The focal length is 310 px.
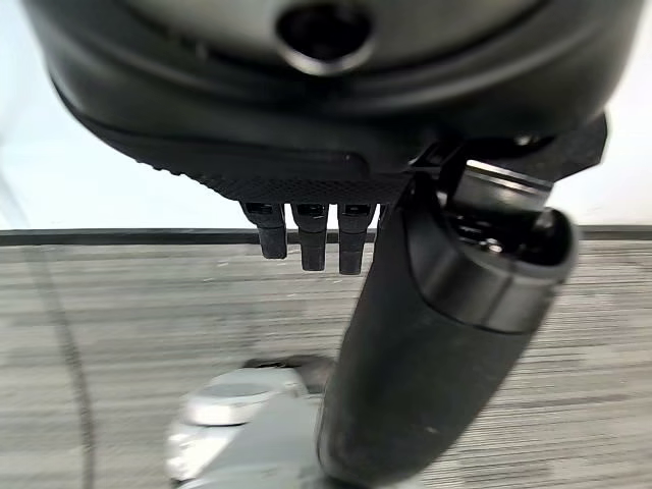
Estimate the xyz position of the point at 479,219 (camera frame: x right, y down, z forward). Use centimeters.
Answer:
(2.7, -0.7, 6.0)

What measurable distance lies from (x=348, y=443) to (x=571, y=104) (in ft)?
0.313

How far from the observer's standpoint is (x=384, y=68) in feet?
0.157

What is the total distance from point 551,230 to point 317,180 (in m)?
0.052

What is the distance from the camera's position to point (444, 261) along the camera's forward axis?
0.176 ft

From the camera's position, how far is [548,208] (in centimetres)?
6.3

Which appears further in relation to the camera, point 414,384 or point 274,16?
point 414,384

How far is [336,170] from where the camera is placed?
6.5 centimetres

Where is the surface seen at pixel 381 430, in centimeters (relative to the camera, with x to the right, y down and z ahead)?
(1.0, 4.4, 7.9)

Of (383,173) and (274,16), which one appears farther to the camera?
(383,173)

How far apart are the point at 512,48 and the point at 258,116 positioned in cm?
4.1

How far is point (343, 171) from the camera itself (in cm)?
6.5

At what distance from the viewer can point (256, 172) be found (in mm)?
66

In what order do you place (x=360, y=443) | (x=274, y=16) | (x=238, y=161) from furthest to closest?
(x=360, y=443)
(x=238, y=161)
(x=274, y=16)

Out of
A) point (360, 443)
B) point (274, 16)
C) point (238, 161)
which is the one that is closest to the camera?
point (274, 16)

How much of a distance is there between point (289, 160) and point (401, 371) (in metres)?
0.050

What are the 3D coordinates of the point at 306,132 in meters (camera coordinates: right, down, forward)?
(-0.006, -0.022, 0.056)

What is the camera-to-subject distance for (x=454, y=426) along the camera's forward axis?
0.251ft

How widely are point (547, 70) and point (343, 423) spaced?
89mm

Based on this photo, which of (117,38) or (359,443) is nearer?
(117,38)

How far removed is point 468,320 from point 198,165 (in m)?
0.061

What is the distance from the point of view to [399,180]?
0.251 feet

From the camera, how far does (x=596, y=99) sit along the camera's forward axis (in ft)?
0.207
